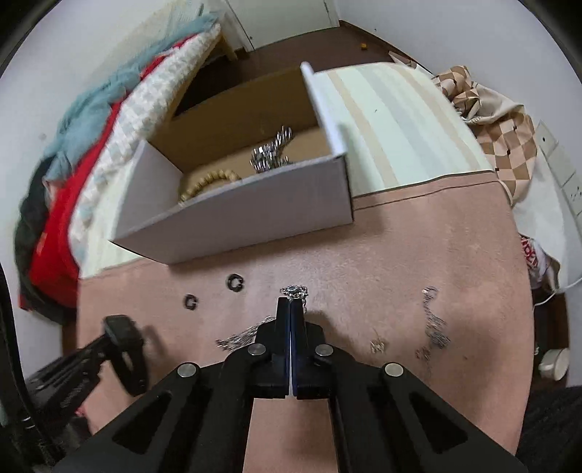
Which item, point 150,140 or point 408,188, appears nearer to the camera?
point 408,188

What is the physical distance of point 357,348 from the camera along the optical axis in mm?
122

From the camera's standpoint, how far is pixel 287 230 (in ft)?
0.498

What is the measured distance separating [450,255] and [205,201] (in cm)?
15.4

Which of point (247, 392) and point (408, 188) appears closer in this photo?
point (247, 392)

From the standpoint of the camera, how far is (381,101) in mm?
182

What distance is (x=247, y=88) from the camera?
15.1 cm

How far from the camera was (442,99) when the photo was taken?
159mm

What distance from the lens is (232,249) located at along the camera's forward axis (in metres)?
0.171

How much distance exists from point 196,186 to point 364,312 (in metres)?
0.188

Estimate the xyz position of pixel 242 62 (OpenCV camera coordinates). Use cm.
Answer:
(-39.3, -152.9, 135.7)

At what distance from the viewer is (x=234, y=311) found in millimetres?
156

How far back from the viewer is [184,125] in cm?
17.3

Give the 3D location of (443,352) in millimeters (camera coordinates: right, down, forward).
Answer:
(95, 65, 103)

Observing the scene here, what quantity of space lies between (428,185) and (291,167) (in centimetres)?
11.4

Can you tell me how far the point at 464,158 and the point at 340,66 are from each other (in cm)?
124.0

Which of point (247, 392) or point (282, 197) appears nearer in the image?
point (247, 392)

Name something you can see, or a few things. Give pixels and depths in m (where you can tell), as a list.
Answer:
- cloth [400, 255]: 0.133 m
- thin dark necklace [435, 324]
- open white cardboard box [236, 226]: 0.139 m
- checkered bag [506, 142]
- bead bracelet [205, 182]
- silver chain [271, 155]
